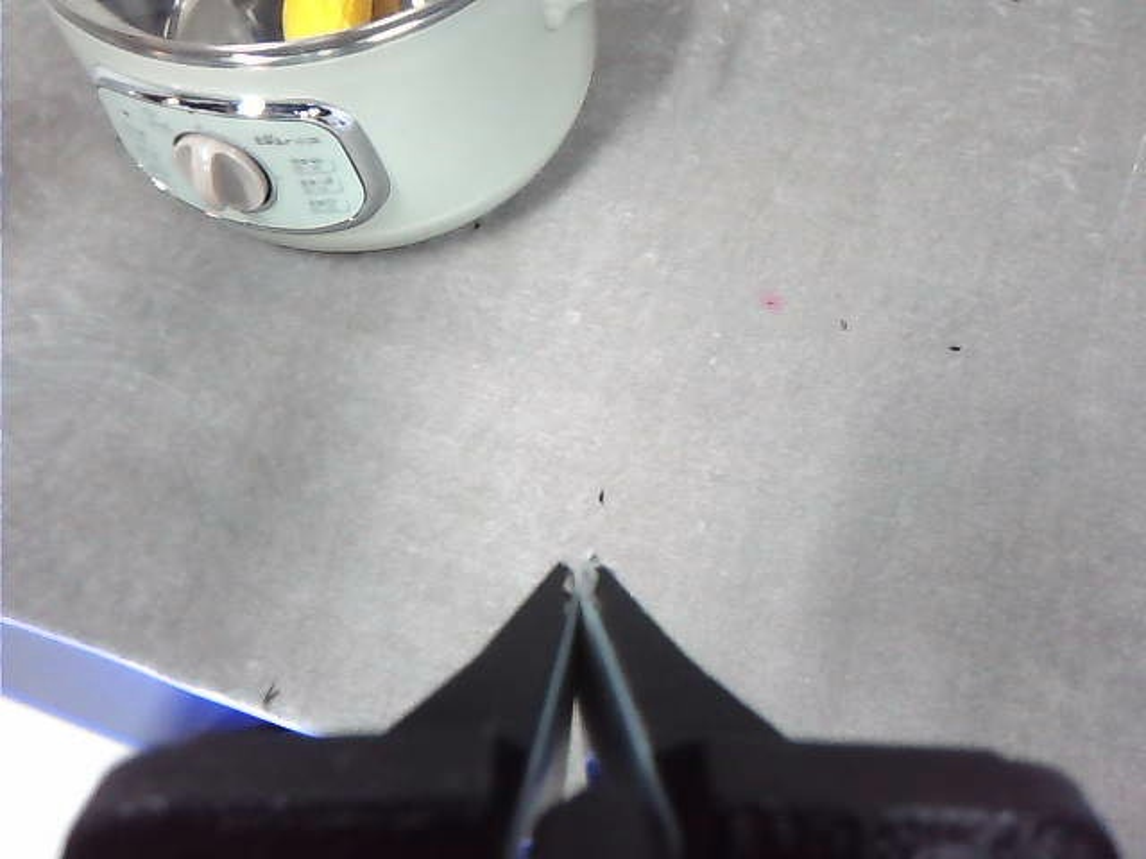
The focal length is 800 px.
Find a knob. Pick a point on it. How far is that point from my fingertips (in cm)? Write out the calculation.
Where the fingertips would meet: at (586, 582), depth ≈ 13.4 cm
Knob: at (228, 179), depth ≈ 34.1 cm
Ahead = object depth - fingertip depth = 34.1 - 13.4 = 20.7 cm
Right of the fingertips ≈ -15.1 cm
Down from the fingertips ≈ -13.0 cm
Distance = sqrt(ahead^2 + right^2 + down^2) = sqrt(20.7^2 + (-15.1)^2 + (-13.0)^2) = 28.7 cm
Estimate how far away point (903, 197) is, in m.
0.43
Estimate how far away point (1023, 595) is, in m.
0.34
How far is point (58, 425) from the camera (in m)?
0.39
